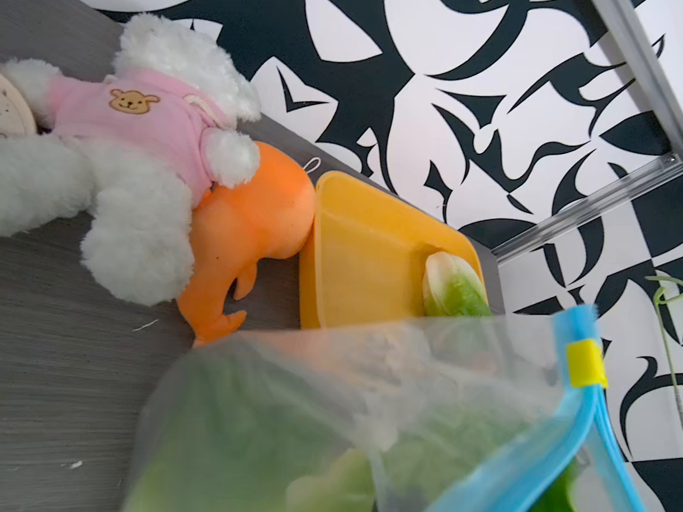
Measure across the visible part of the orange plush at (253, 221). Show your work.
Physical span ≈ 19.0 cm
Opposite edges: (181, 313), (298, 165)
Span in pixels = √((298 − 181)² + (313 − 165)²) = 189 px
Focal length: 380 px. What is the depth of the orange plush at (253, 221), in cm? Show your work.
Distance = focal length × physical span ÷ span in pixels = 380 × 19.0 ÷ 189 = 38.2 cm
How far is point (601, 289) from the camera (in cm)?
76.7
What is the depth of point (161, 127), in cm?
32.6
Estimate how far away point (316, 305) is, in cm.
41.3
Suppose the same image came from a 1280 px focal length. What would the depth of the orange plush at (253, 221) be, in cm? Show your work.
Distance = focal length × physical span ÷ span in pixels = 1280 × 19.0 ÷ 189 = 128.7 cm
